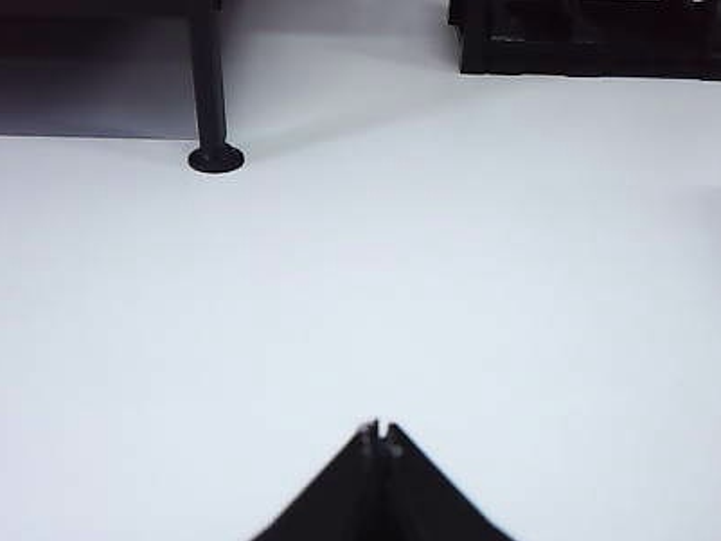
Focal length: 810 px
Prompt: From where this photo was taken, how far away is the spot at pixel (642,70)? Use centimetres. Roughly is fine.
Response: ~54 centimetres.

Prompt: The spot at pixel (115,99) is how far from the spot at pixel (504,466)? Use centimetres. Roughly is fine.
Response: ~34 centimetres.

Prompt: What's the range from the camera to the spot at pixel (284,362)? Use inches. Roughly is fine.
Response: ~12 inches.

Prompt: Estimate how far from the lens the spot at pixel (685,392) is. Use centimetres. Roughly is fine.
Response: ~29 centimetres.

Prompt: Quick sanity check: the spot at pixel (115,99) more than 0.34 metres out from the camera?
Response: Yes.

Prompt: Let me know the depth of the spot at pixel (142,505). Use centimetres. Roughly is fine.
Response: ~24 centimetres.

